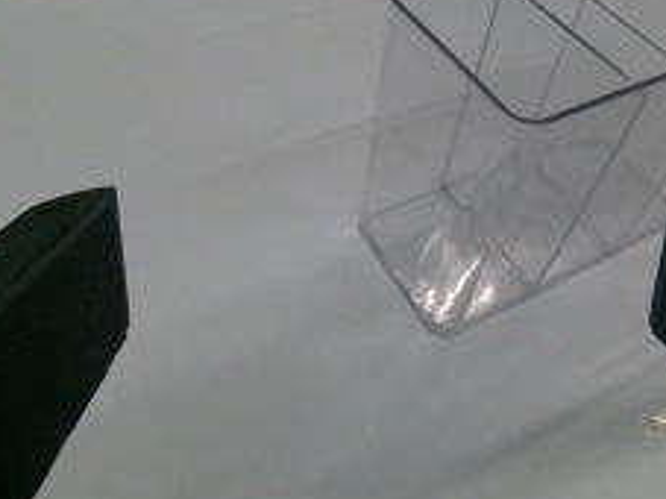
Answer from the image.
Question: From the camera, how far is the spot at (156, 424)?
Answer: Around 20.3 cm

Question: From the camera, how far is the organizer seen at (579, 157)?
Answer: Around 16.3 cm

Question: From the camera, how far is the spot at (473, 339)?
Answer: Around 22.6 cm

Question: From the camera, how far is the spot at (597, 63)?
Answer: Around 21.0 cm

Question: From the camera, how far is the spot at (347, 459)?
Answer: Around 20.0 cm

